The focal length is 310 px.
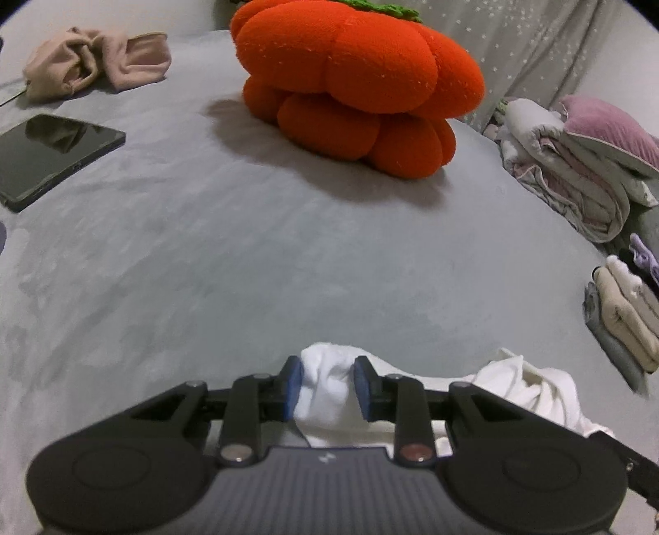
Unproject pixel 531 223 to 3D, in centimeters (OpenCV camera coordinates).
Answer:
(45.5, -15.1, 57.1)

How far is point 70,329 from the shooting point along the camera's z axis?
0.462 ft

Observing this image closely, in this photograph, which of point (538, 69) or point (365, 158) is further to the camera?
point (538, 69)

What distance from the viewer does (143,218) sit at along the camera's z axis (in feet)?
0.713

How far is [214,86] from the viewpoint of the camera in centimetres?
47.5

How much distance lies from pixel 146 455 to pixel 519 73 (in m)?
2.541

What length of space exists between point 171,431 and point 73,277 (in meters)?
0.176

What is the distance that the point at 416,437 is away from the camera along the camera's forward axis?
0.066 m

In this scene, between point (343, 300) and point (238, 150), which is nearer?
point (343, 300)

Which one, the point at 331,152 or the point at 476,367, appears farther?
the point at 331,152

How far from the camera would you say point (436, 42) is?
0.866ft

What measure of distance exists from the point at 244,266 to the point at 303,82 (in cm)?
22.4

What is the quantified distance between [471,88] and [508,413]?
38.5 cm

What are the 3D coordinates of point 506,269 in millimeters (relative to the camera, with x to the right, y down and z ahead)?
(245, -29, 373)

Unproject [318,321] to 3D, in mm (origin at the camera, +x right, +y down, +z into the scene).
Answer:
(-7, 22, 216)

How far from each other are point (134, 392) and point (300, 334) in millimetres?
114

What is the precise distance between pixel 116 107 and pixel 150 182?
0.255m

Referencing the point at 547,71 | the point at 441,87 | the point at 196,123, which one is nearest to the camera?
the point at 441,87

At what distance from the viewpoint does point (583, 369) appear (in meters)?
0.301

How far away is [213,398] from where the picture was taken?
0.093 m

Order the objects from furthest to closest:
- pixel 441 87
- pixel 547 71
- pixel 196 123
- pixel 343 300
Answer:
pixel 547 71
pixel 196 123
pixel 441 87
pixel 343 300

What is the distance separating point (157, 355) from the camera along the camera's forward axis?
158 mm

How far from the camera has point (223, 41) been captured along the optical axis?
92.8 cm
